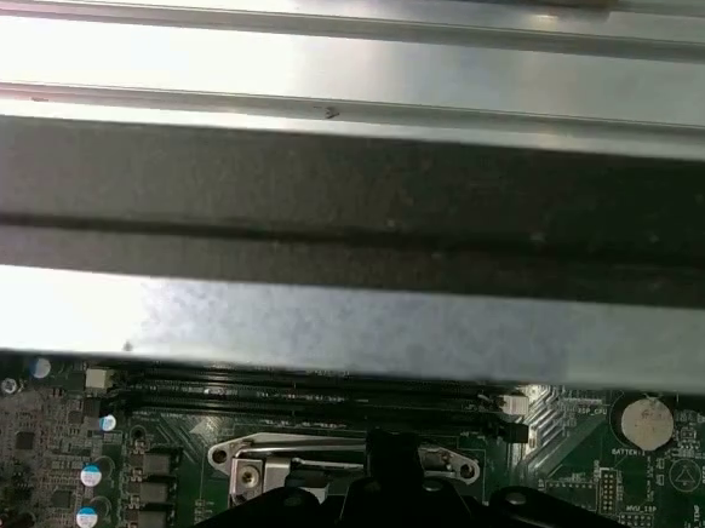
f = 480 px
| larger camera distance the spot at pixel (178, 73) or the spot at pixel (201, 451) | spot at pixel (178, 73) |
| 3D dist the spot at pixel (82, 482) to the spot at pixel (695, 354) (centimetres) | 20.7 |
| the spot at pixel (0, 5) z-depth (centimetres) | 22.2 |
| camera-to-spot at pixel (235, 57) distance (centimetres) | 22.1 |
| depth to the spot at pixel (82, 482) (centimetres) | 18.1 |
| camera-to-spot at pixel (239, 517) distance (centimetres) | 9.9 |
